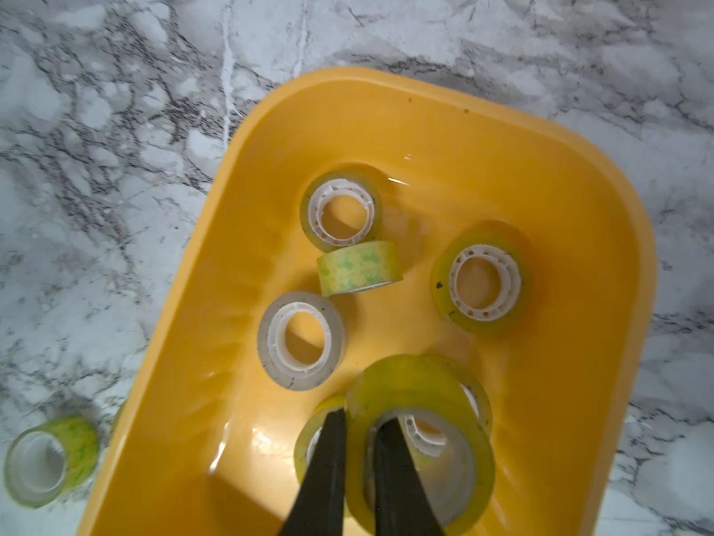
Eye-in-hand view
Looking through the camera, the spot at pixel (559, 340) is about 14 cm away.
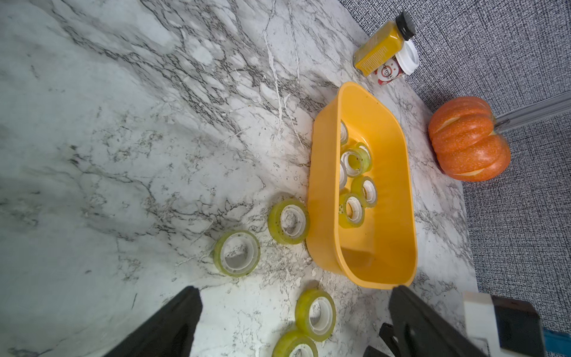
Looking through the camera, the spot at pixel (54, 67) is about 15 cm away.
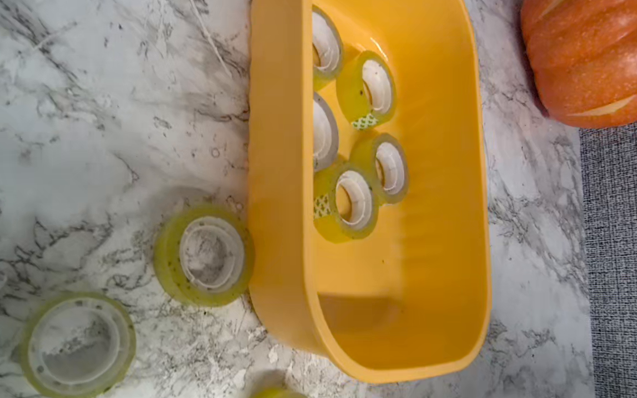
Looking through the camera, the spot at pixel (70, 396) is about 12 cm away.
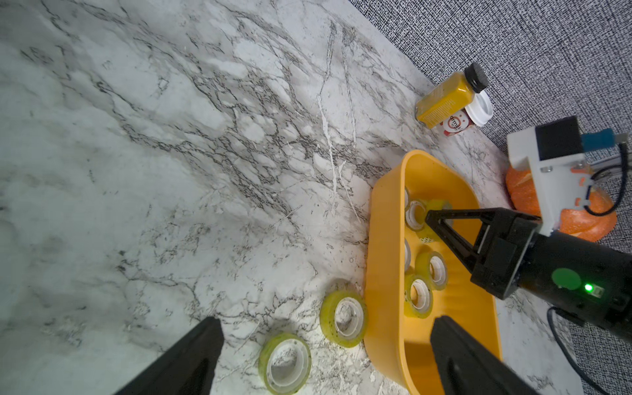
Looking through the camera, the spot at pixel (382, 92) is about 37 cm away.
